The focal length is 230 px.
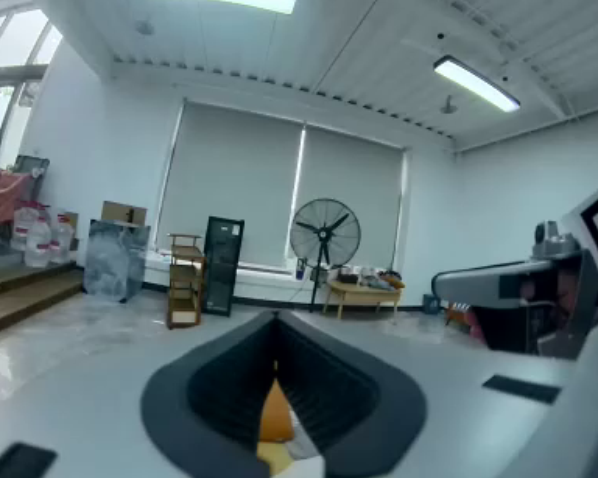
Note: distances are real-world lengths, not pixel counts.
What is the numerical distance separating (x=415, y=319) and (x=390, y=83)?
3153mm

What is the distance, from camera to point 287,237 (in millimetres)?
3241

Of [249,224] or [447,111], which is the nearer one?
[447,111]

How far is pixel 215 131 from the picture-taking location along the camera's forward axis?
2.828 metres

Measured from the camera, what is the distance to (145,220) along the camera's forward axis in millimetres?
2532

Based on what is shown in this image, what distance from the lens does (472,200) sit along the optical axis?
137.32 inches

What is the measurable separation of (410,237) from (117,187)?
419.2cm

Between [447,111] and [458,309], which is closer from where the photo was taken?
[447,111]

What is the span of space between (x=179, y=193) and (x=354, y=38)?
2.719 metres

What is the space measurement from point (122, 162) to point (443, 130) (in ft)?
15.872

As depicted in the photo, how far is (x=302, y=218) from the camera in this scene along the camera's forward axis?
8.726ft

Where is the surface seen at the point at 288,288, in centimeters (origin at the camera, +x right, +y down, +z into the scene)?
(-12.7, 65.5, 310.7)

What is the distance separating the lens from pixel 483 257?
3278 millimetres

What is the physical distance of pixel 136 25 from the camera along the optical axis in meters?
1.169

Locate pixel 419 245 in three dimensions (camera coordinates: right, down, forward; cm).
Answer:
(190.1, 13.7, 360.4)

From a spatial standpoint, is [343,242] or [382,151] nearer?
[343,242]

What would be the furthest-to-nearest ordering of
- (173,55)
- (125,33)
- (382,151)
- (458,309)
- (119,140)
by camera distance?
(382,151), (458,309), (119,140), (173,55), (125,33)

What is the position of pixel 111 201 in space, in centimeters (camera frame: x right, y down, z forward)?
(-234.4, -39.4, 238.9)

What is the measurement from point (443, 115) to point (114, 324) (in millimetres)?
4643

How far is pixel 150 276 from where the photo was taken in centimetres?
260.3

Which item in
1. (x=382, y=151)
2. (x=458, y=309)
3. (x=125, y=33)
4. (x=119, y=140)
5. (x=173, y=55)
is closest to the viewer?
(x=125, y=33)

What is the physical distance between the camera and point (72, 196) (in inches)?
87.01

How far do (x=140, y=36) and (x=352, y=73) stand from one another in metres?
2.532
